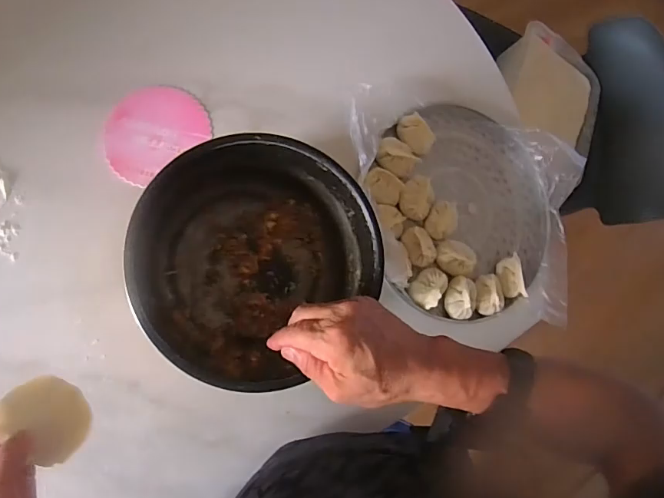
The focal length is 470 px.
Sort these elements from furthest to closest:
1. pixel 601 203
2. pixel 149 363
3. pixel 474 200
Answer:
pixel 601 203 → pixel 474 200 → pixel 149 363

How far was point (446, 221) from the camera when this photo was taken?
0.59 metres

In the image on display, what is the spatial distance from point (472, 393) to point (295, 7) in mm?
520

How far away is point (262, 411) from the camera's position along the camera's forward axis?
1.744 feet

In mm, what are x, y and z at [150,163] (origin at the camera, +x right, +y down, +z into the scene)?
(-211, -106, 527)

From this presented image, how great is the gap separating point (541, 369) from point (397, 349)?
131 mm

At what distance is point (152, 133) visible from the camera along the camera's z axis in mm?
532

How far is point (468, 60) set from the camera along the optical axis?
654 mm

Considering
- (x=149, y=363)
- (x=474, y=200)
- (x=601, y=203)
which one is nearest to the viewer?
(x=149, y=363)

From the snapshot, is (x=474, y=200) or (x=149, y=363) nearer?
(x=149, y=363)

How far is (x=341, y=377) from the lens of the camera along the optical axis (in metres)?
0.35

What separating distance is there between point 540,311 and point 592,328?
163.4cm

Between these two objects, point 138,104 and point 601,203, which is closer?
point 138,104

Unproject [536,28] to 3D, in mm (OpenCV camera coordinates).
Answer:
(498, -521, 954)

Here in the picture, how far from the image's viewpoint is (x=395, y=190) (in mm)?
582

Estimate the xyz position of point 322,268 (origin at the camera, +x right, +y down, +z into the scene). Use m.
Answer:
(-0.011, 0.023, 0.554)

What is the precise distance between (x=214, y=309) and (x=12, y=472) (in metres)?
0.30

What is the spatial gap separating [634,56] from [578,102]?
207mm

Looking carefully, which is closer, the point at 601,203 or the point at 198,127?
the point at 198,127

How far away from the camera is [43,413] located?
1.127ft

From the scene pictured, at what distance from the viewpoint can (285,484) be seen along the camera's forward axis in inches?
13.67

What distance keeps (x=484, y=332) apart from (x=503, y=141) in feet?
0.89

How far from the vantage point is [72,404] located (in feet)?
1.22
